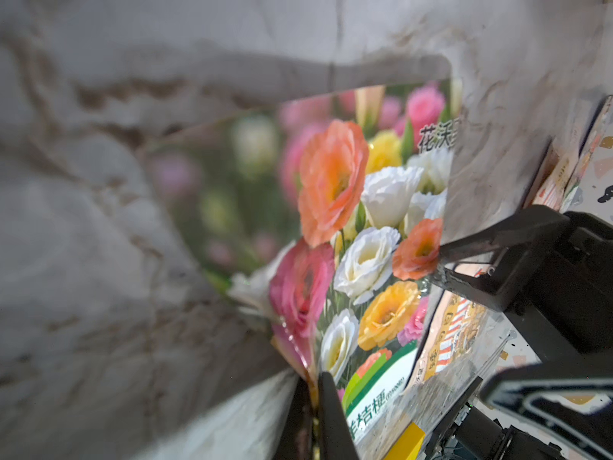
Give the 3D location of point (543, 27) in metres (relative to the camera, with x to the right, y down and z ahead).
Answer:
(0.127, -0.101, 0.135)

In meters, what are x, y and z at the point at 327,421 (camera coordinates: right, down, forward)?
(0.006, 0.049, 0.068)

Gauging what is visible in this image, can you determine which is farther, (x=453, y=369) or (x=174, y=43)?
(x=453, y=369)

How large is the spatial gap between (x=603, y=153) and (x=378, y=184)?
73.3 cm

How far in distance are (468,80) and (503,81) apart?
0.125 feet

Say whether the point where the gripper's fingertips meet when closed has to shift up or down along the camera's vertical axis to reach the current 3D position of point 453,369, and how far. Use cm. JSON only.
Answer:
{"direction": "down", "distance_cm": 10.8}

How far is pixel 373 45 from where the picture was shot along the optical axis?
0.072 m

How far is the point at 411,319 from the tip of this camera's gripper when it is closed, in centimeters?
6.3

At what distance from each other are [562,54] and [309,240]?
0.225 metres

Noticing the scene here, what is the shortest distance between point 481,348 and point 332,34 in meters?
0.489

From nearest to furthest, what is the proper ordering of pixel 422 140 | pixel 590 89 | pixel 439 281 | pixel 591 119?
1. pixel 422 140
2. pixel 439 281
3. pixel 590 89
4. pixel 591 119

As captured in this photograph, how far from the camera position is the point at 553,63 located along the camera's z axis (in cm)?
16.1

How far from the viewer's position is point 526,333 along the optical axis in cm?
14.3

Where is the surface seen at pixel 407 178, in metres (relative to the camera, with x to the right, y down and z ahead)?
(0.036, -0.017, 0.091)

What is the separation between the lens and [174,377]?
0.069 meters

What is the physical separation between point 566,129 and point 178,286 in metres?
0.365

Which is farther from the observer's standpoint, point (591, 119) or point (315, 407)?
point (591, 119)

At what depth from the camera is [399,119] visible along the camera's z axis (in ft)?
0.257

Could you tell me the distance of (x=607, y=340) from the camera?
0.360 ft

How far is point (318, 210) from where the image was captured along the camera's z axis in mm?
71

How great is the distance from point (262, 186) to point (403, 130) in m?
0.050

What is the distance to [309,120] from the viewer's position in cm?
6.3

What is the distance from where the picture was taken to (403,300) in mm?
119

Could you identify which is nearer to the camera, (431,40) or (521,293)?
(431,40)

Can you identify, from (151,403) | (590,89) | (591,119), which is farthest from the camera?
(591,119)

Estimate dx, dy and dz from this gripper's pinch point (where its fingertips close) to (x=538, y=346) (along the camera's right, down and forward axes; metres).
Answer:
(0.125, 0.007, 0.042)

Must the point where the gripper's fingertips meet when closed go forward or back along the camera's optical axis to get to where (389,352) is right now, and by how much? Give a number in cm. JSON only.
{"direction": "forward", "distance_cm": 3.3}
